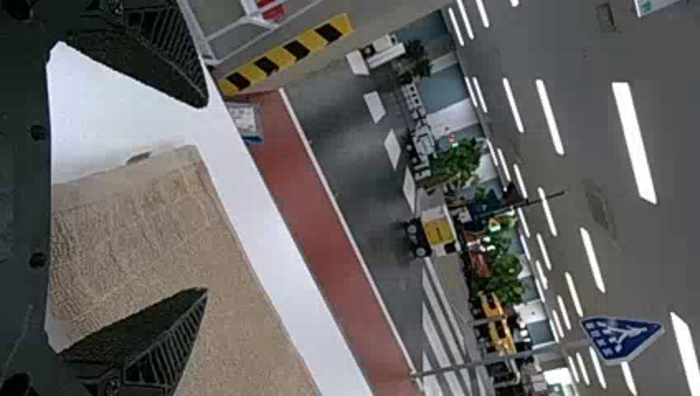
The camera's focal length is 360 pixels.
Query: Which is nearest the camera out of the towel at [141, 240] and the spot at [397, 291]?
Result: That's the towel at [141, 240].
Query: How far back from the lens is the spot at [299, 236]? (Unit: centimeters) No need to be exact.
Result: Estimated at 226 cm.
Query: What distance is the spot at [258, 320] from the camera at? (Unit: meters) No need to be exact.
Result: About 0.32 m.
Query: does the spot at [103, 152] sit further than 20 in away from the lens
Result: No.
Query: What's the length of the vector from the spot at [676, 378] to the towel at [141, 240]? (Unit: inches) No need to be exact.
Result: ~245 in
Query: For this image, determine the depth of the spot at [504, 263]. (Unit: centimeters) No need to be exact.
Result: Roughly 995 cm from the viewpoint.
